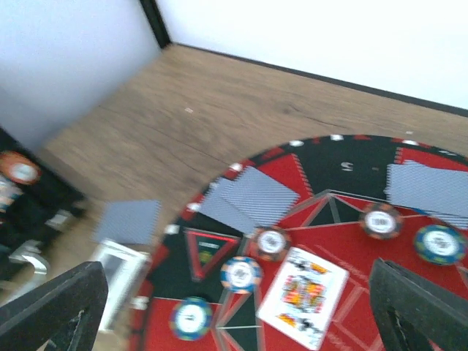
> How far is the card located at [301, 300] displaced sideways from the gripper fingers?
Right: 6.7 cm
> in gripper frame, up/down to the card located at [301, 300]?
Down: 16.8 cm
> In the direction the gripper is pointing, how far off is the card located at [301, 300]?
13.9 cm
